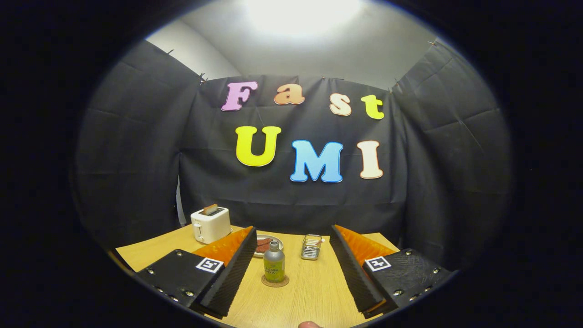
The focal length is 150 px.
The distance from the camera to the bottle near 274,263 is 323 millimeters.
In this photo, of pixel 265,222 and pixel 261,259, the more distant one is pixel 265,222.
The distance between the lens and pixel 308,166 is 899 millimeters.
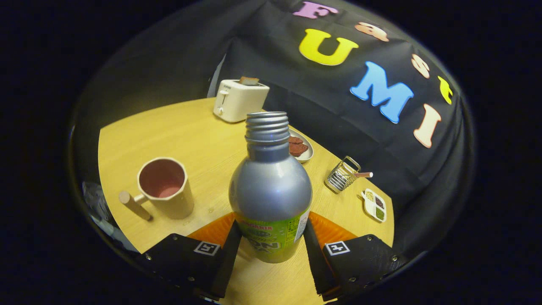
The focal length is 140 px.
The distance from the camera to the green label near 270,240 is 94 millimeters.
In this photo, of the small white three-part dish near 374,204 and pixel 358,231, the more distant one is the small white three-part dish near 374,204.
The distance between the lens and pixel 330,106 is 627 millimeters.
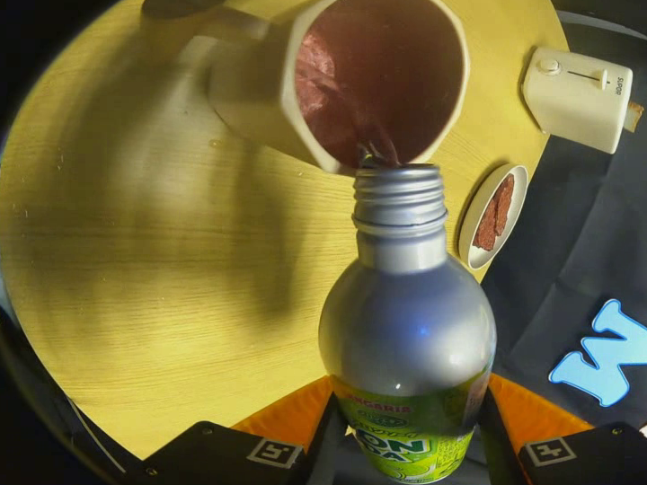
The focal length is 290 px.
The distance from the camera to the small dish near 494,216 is 465 millimeters.
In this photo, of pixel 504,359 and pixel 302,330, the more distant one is pixel 504,359.
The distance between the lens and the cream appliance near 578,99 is 279 millimeters.
